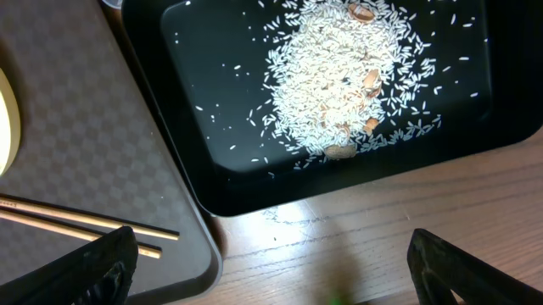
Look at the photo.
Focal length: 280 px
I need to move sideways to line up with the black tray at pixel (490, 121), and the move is nineteen centimetres to the right.
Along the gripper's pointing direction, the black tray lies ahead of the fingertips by fifteen centimetres.
